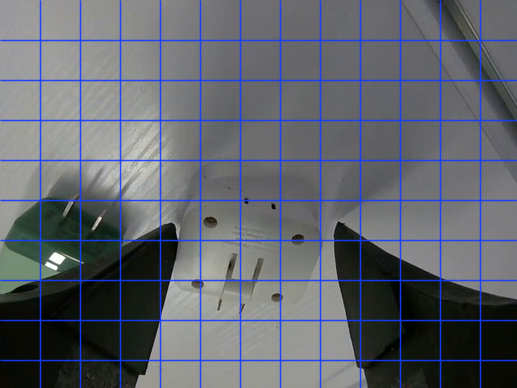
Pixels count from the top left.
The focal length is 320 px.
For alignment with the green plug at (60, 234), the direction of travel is left.
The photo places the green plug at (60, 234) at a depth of 132 millimetres.
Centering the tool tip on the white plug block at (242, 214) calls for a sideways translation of 4 millimetres to the left.
